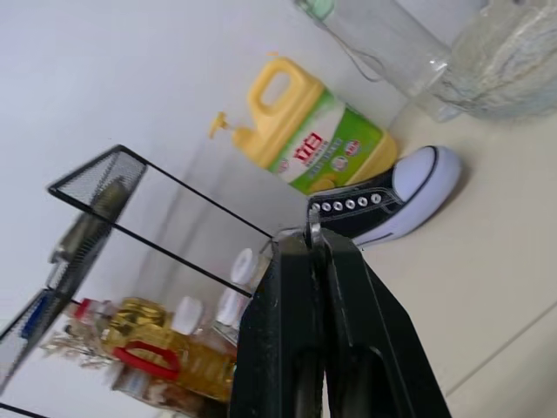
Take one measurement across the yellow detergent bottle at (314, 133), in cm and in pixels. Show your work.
True span: about 13.4 cm
Endpoints: (282, 178), (339, 100)
Span in the image = sqrt((339 - 282)^2 + (178 - 100)^2) = 97 px
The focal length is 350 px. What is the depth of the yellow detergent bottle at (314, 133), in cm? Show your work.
Distance = focal length * true span / span in the image = 350 * 13.4 / 97 = 48.4 cm
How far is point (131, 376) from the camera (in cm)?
49.5
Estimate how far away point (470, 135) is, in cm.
39.2
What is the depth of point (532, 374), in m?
0.218
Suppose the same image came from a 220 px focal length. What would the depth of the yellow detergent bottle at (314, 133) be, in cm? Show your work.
Distance = focal length * true span / span in the image = 220 * 13.4 / 97 = 30.4 cm
